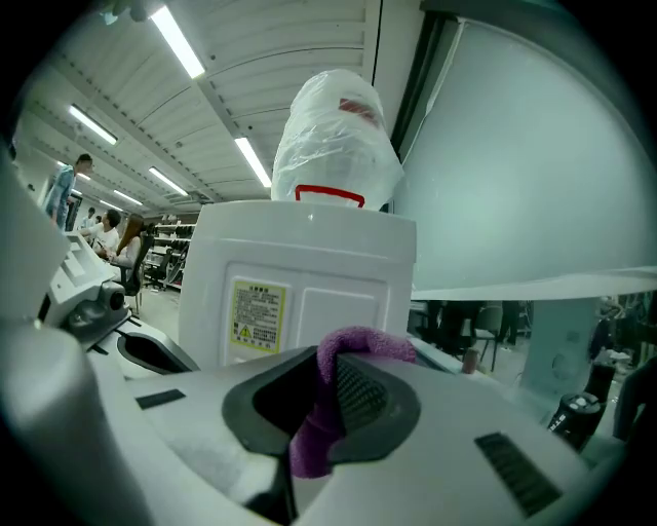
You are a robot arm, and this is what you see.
<question>Which of the spot at x=339, y=339 and the spot at x=209, y=150 is the camera farther from?
A. the spot at x=209, y=150
B. the spot at x=339, y=339</question>
<answer>A</answer>
<question>What is the distance between the camera and the spot at x=370, y=194?
A. 14.6 centimeters
B. 22.9 centimeters
C. 56.1 centimeters
D. 35.8 centimeters</question>
<answer>B</answer>
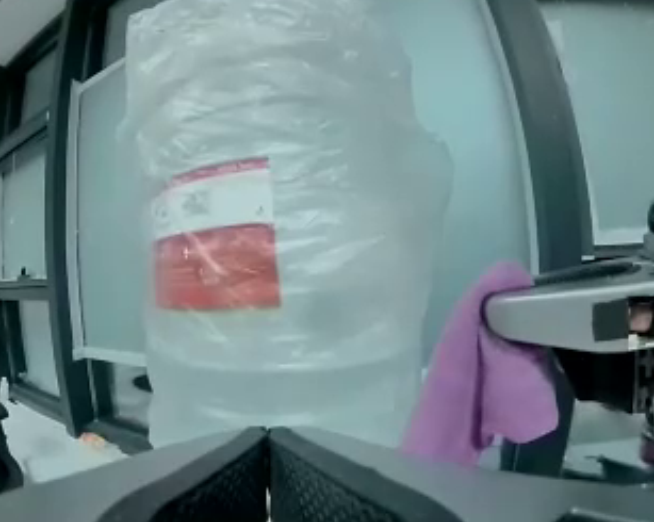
<question>Which of the spot at x=52, y=250 and the cloth at x=484, y=369 is the camera farther from?
A. the spot at x=52, y=250
B. the cloth at x=484, y=369</question>
<answer>A</answer>
<question>What is the distance between the camera and the spot at x=90, y=122?
A. 168.0 centimeters
B. 70.9 centimeters
C. 109.1 centimeters
D. 46.1 centimeters</question>
<answer>C</answer>
